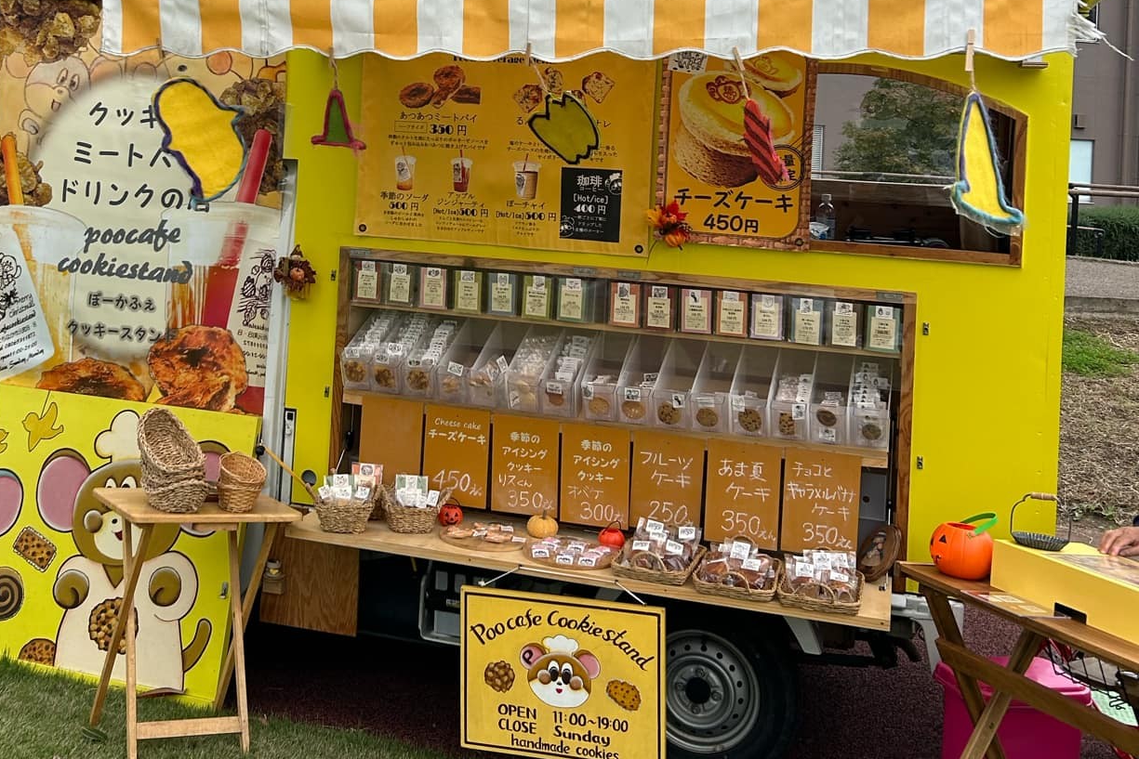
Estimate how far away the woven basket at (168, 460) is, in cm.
444.5
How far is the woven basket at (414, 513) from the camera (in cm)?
474.2
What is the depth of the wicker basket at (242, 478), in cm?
452.7
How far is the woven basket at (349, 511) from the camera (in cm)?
468.4
